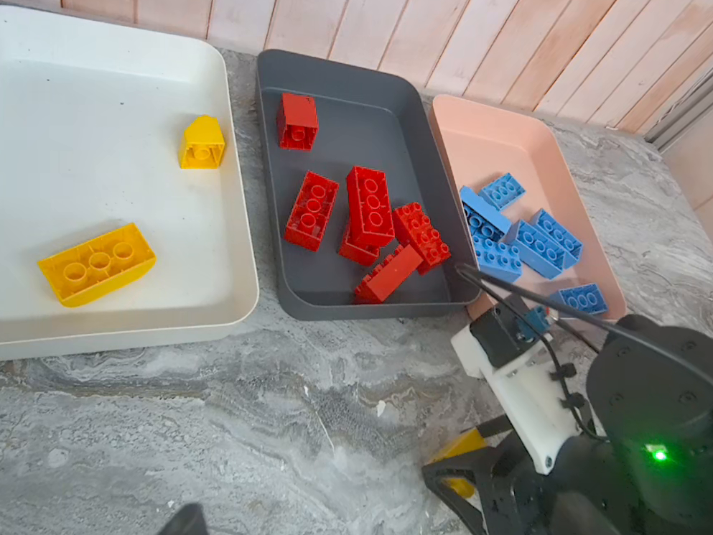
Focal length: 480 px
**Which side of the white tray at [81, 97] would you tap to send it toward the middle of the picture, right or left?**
Left

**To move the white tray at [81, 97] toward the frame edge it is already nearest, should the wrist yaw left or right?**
Right

